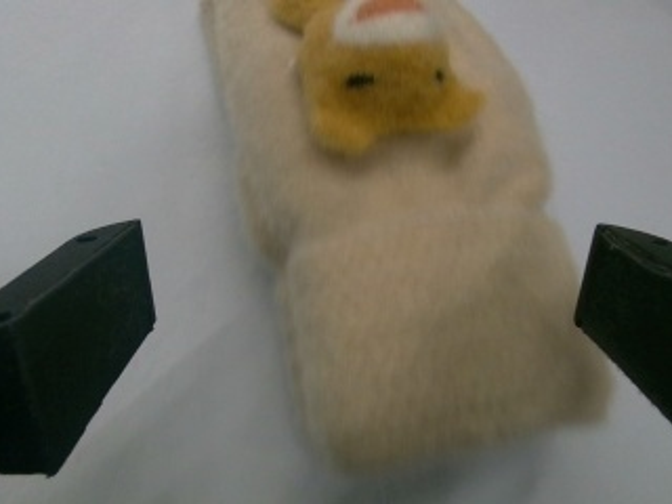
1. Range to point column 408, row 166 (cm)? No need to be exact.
Roughly 11 cm from the viewpoint.
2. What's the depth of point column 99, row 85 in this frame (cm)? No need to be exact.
16 cm, roughly.
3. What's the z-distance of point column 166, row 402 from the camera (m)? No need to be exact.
It's about 0.12 m away.
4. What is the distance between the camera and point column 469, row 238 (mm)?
Maybe 96 mm.
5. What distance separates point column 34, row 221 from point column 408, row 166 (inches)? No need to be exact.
Somewhere around 5 in.
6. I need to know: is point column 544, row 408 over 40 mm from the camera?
yes
